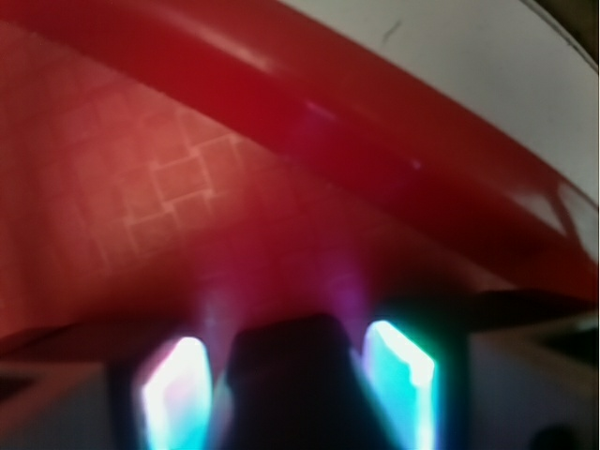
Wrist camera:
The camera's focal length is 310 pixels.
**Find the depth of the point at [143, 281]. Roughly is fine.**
6 cm

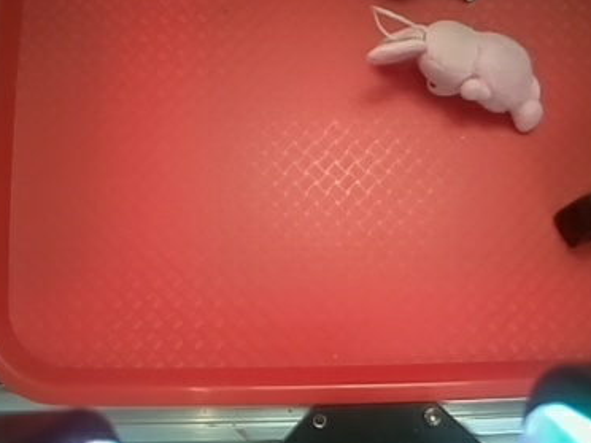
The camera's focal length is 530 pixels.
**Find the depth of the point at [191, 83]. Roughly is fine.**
31 cm

